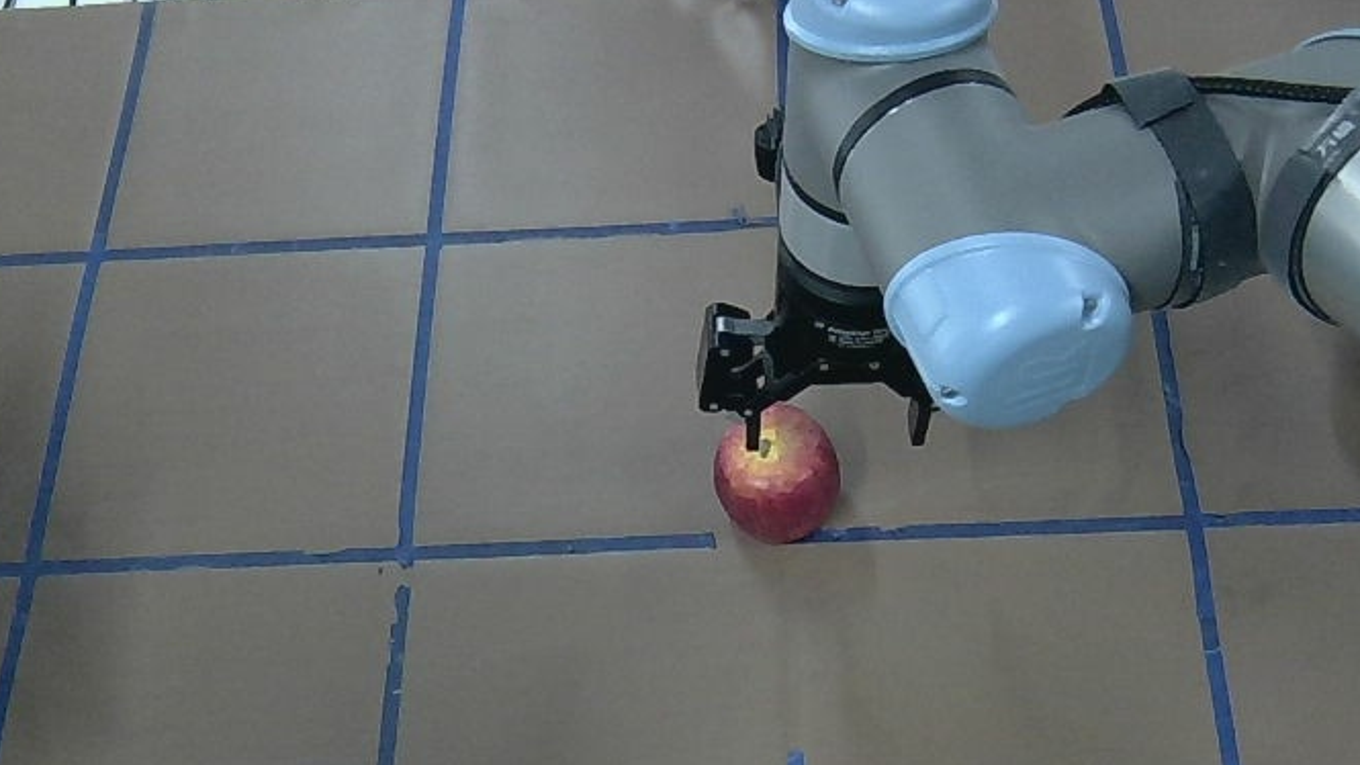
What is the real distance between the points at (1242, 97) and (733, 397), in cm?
32.5
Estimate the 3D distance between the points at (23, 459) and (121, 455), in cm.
6.6
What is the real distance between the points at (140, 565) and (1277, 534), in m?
0.706
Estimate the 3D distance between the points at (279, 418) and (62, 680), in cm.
21.1
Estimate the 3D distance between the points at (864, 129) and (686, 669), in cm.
41.2
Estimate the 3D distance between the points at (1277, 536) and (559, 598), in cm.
43.8
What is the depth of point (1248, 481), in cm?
88.2
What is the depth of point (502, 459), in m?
0.918
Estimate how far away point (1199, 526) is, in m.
0.873
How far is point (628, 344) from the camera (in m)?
0.949
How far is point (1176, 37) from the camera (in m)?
1.033
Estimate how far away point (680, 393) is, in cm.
93.6
